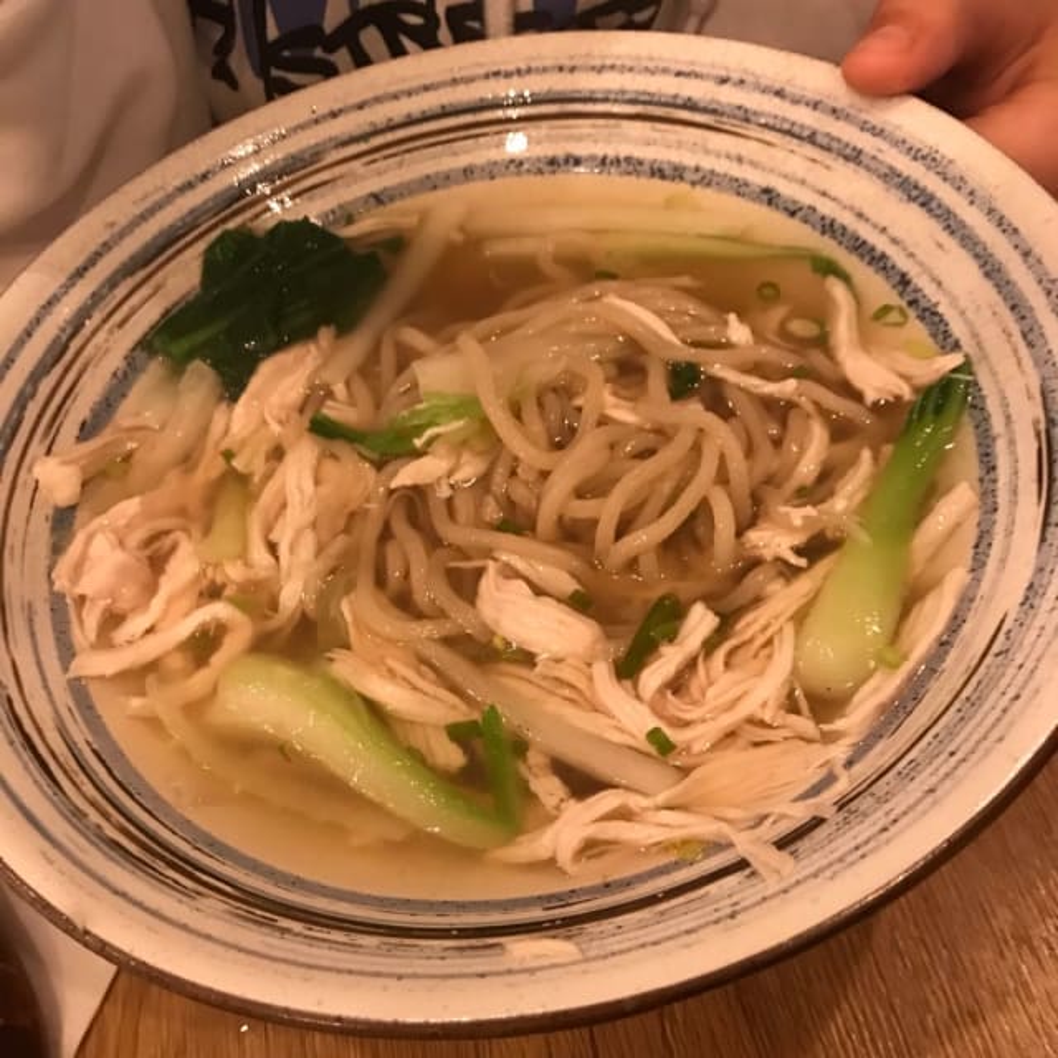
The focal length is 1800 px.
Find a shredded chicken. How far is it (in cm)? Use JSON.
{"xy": [271, 405], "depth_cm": 43.2}
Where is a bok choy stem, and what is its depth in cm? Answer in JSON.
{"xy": [362, 749], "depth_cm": 37.2}
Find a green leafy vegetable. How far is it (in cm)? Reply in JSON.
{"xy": [876, 554], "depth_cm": 37.8}
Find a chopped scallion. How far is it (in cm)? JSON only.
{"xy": [647, 635], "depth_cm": 37.6}
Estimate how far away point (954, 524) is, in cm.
37.2
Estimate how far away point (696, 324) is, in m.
0.43
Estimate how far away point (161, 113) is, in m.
0.47
